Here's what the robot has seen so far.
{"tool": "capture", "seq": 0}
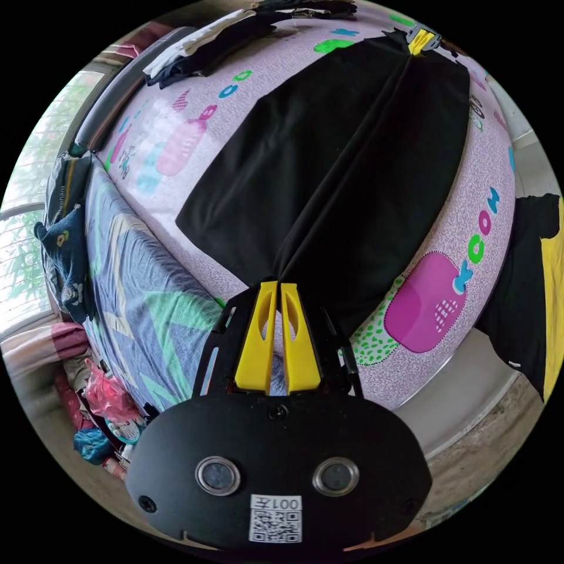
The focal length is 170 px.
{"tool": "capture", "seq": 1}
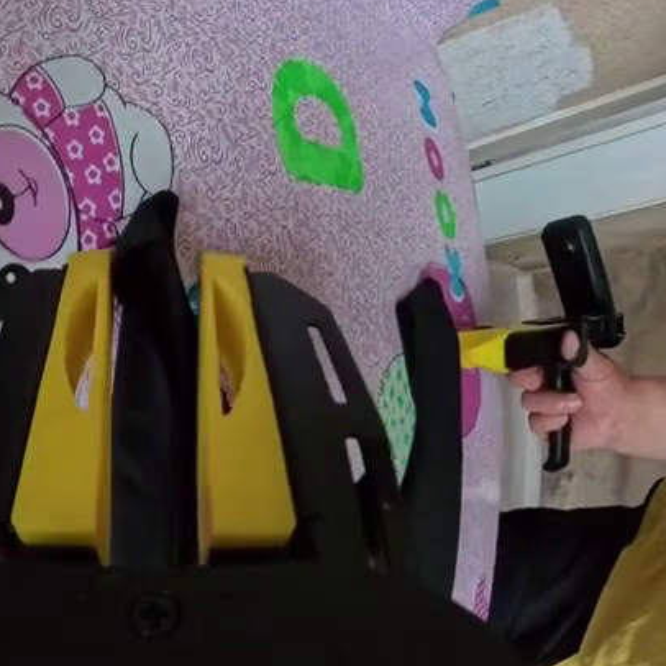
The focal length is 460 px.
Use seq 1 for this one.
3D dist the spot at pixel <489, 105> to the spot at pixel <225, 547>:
67.0 cm
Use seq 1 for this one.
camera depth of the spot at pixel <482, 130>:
66.7 cm
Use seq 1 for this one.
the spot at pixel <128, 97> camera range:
14.3 cm
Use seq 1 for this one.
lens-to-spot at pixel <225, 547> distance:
6.6 cm
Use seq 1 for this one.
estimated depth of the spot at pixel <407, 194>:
30.1 cm
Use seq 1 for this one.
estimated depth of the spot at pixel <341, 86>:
26.1 cm
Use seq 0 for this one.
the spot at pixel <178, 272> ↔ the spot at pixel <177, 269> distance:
0.6 cm
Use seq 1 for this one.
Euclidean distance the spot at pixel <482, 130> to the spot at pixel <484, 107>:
7.0 cm
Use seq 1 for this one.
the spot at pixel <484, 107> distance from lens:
59.9 cm
